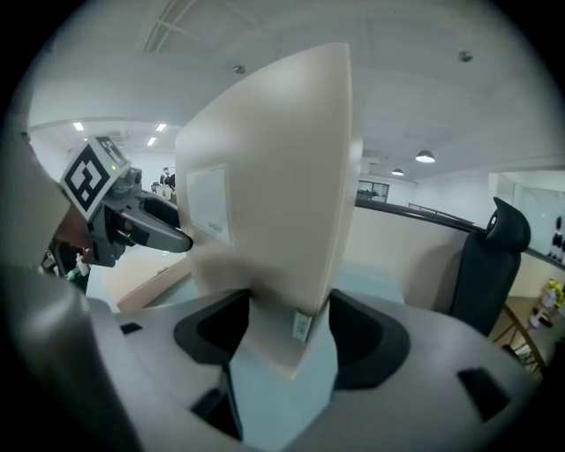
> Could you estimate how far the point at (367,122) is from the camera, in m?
It's 3.170m away.
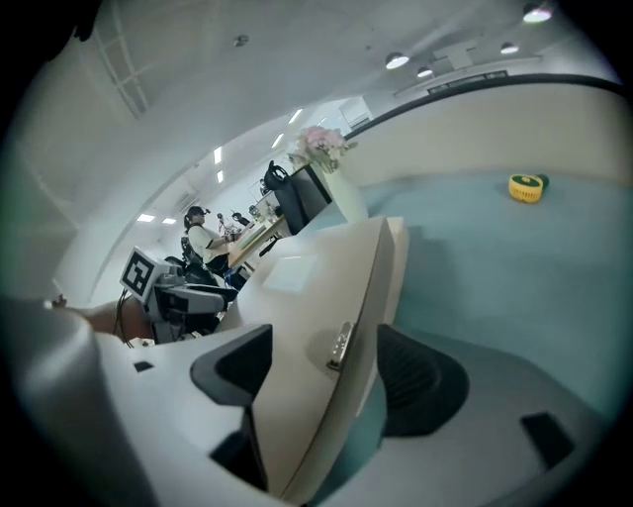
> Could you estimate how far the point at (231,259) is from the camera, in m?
It's 1.237m away.
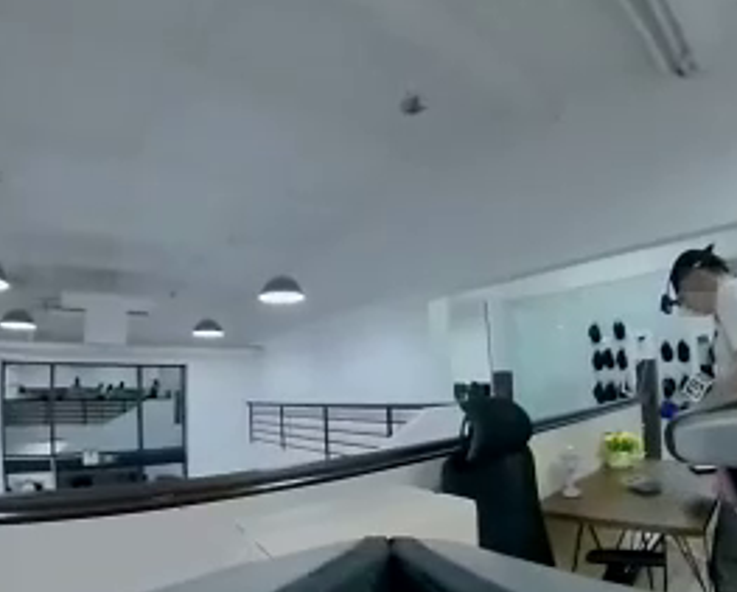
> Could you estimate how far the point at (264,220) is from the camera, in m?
It's 5.240m away.
